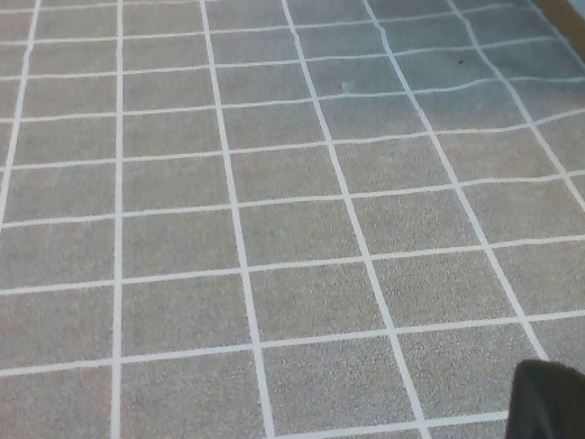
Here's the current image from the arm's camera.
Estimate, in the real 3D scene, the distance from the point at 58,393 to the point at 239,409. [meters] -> approximately 0.06 m
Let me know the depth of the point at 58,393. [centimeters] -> approximately 26 cm
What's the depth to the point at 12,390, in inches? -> approximately 10 in
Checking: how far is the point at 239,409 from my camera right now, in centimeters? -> approximately 25 cm
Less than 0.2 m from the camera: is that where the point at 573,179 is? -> no
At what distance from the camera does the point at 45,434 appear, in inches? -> approximately 10 in
